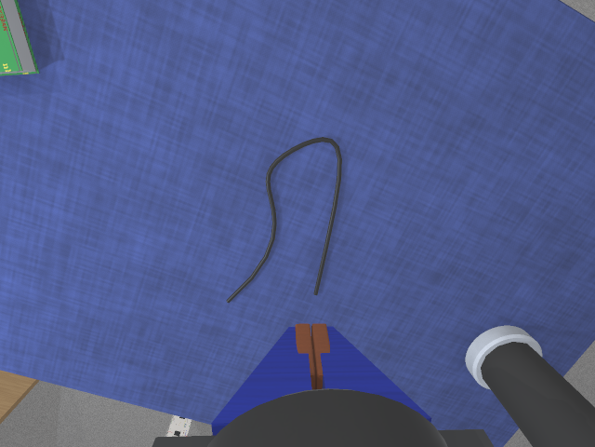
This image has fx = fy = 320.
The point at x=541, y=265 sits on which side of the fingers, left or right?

Right.

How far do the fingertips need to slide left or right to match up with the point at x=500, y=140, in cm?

21.2 centimetres to the right.

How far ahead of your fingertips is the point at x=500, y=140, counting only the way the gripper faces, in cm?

21.8 centimetres.

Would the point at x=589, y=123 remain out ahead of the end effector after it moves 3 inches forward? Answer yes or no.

Yes.

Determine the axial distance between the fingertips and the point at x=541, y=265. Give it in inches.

8.6 inches.

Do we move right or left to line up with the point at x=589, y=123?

Right.

